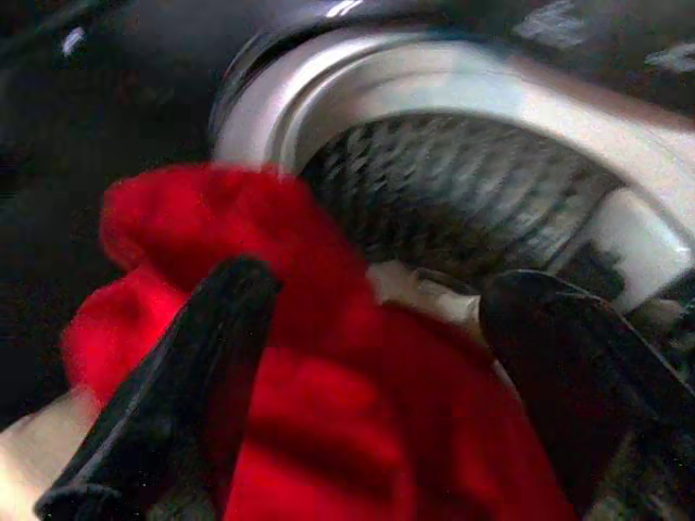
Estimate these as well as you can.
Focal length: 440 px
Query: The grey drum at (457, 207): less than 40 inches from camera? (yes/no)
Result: yes
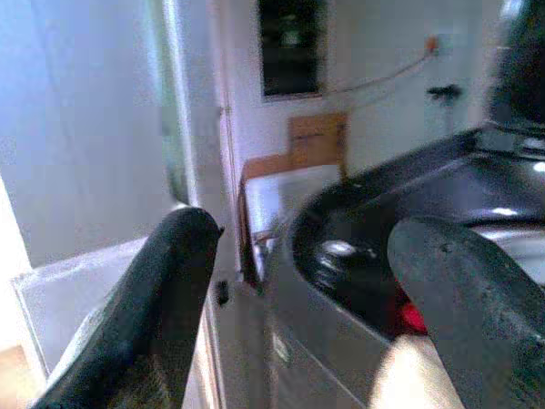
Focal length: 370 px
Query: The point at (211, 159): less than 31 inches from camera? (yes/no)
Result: yes
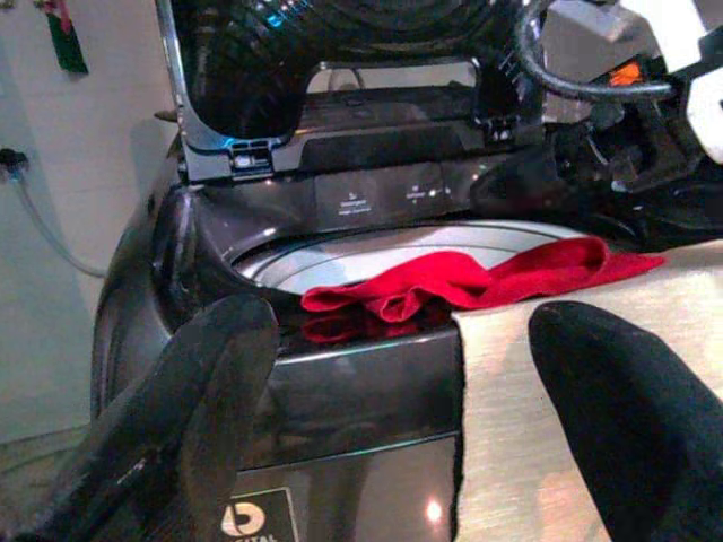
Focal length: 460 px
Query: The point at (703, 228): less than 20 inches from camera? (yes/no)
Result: yes
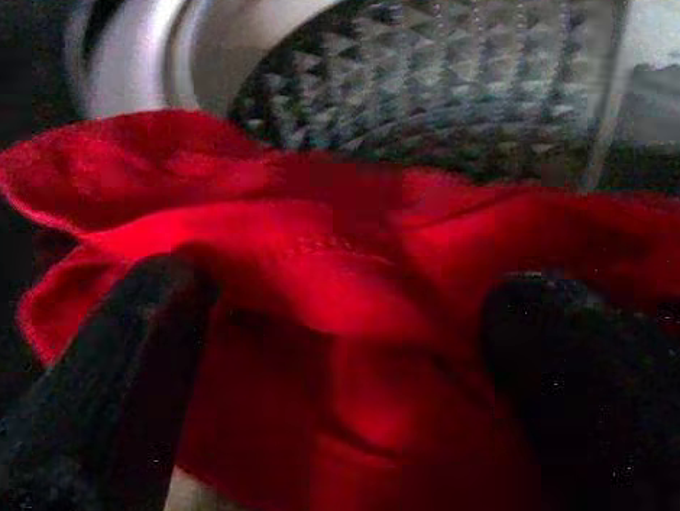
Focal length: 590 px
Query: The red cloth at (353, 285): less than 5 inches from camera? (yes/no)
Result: yes
